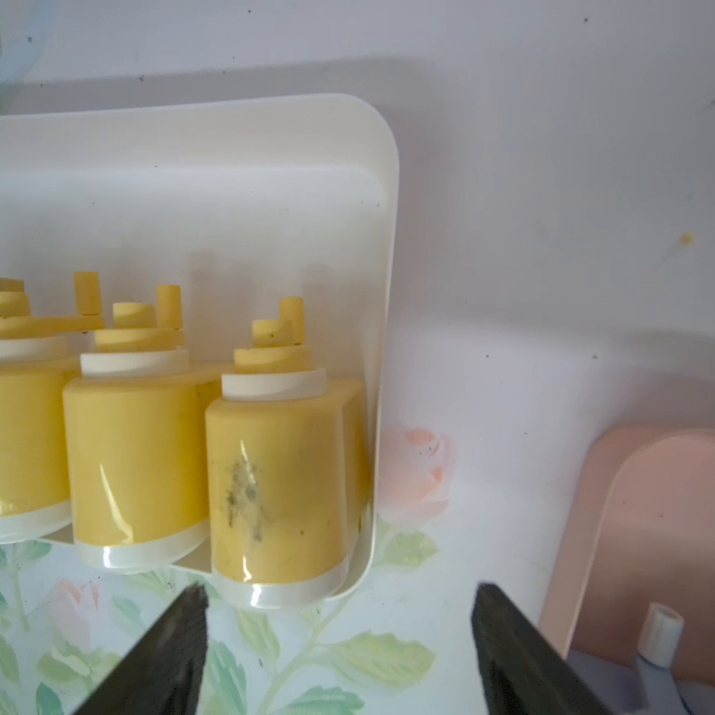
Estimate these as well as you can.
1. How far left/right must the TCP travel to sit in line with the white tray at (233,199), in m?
Left: 0.055 m
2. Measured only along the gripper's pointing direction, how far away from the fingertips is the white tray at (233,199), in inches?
About 6.0 in
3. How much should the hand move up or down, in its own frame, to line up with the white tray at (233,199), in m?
Up: 0.070 m
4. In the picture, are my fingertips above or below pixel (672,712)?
Above
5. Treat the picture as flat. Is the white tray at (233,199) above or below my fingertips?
Above
